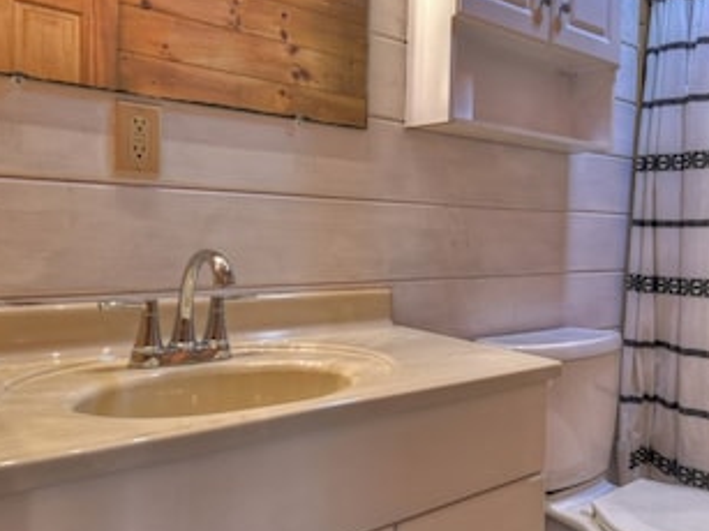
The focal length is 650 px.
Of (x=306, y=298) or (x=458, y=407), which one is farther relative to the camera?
(x=306, y=298)

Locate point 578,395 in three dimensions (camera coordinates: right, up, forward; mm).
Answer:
(546, -313, 1538)

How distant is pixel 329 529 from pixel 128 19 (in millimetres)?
837

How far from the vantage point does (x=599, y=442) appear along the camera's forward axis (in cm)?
161

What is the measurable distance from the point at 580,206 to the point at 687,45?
572 mm

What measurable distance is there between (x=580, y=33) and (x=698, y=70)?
1.48 ft

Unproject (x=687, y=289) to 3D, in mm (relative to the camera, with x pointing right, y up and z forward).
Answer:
(926, -69, 1694)

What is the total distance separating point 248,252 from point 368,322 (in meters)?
0.29

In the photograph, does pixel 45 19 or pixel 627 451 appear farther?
pixel 627 451

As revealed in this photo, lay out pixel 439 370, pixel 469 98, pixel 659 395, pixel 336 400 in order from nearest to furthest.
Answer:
pixel 336 400 < pixel 439 370 < pixel 469 98 < pixel 659 395

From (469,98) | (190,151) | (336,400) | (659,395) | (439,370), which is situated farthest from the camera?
(659,395)

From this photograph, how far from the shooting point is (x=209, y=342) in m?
1.09

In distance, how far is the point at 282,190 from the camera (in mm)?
1266

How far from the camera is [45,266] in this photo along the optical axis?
1.08 m

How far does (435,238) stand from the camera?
148 centimetres

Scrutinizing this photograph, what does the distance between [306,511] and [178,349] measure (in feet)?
1.20

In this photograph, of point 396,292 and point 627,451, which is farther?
point 627,451

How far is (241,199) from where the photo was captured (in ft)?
4.01

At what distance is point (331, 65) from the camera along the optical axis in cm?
130

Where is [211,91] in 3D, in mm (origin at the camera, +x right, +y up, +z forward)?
(-243, 310, 1178)

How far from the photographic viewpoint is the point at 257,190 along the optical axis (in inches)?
48.7

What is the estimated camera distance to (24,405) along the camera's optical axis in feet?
2.73

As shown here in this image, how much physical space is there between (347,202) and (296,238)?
136 mm
